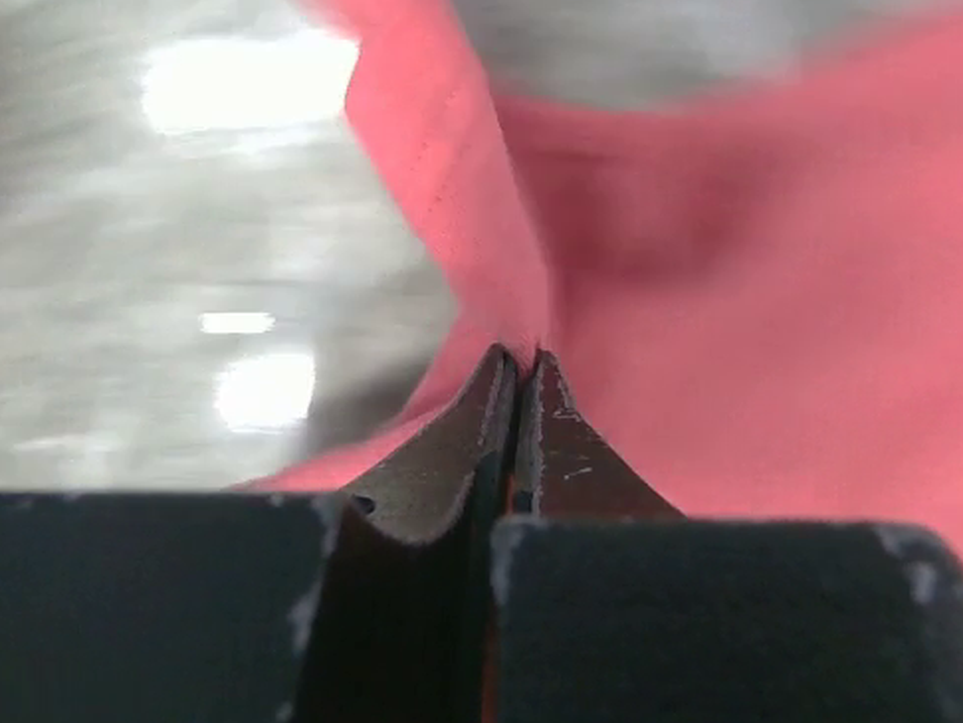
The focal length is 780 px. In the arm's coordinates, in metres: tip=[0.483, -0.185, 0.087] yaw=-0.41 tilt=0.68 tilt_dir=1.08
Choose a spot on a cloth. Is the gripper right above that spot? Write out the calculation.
Cloth: at (880, 284)
Spot straight below the gripper: (522, 297)
Gap right in the image ≈ 0.095 m
Gap up in the image ≈ 0.004 m
Image right, in the arm's axes = (cos(yaw), sin(yaw)) = (cos(-0.41), sin(-0.41)) = (0.917, -0.399)
Image up, in the arm's axes = (-sin(yaw), cos(yaw)) = (0.399, 0.917)
Move = gap right · image right + gap up · image up = 0.095 · (0.917, -0.399) + 0.004 · (0.399, 0.917) = (0.089, -0.034) m
Target = tip + move = (0.483, -0.185) + (0.089, -0.034) = (0.572, -0.219) m
Length of the move = √(0.089² + (-0.034)²) = 0.095 m
Lined up (within 0.02 m)? 0.095 ≥ 0.02, so no
